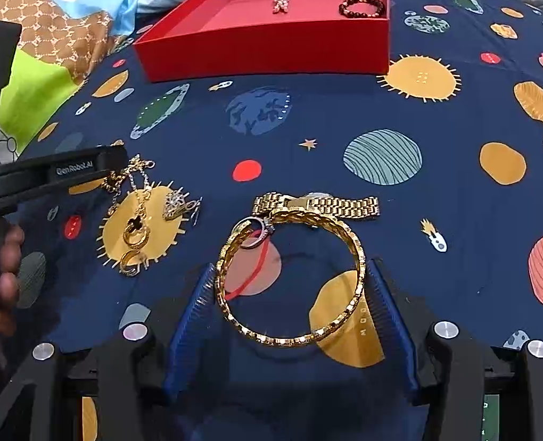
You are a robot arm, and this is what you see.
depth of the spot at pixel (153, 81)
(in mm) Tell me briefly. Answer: Measured from the camera, the spot at pixel (153, 81) is 308 mm away.
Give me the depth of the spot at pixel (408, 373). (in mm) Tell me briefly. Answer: Looking through the camera, the spot at pixel (408, 373) is about 68 mm away.
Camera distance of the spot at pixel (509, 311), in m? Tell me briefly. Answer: The distance from the camera to the spot at pixel (509, 311) is 0.124 m.
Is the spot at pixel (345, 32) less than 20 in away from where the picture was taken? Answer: Yes
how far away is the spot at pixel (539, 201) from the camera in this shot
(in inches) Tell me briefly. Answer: In camera coordinates, the spot at pixel (539, 201) has a depth of 5.8 in.
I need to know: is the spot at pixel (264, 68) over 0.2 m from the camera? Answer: Yes
